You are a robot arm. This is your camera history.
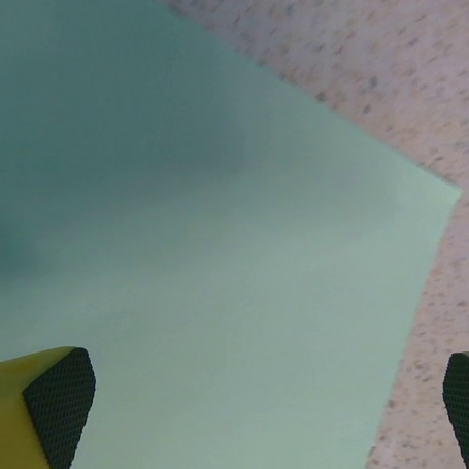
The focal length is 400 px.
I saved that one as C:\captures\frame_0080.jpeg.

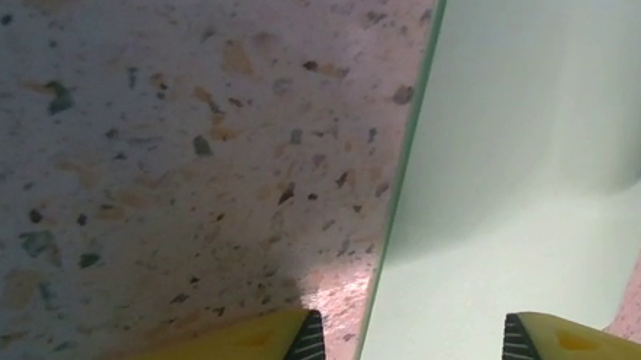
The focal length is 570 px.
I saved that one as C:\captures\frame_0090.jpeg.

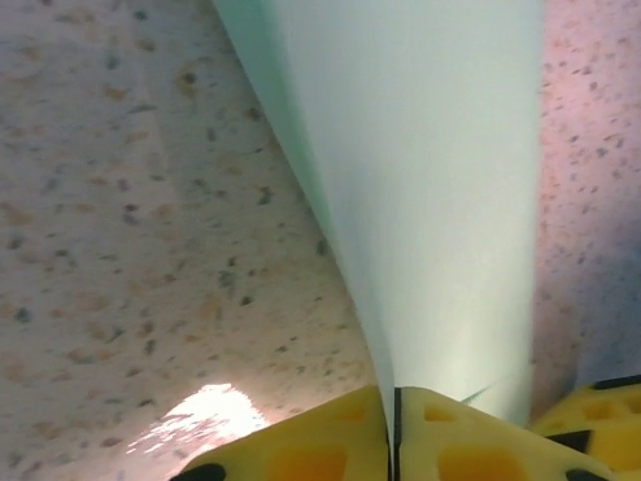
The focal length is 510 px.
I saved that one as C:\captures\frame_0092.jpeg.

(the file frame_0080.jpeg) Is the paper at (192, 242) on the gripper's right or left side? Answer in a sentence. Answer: Pretty sure it's left.
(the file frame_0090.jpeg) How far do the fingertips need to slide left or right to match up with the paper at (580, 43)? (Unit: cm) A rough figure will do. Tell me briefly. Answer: 3 cm right, approximately.
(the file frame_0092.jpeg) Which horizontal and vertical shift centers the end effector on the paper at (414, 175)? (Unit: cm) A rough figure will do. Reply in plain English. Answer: 0 cm right and 3 cm up to line up with the paper at (414, 175).
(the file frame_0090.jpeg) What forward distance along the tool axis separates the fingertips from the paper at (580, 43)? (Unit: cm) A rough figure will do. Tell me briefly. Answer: 4 cm ahead.
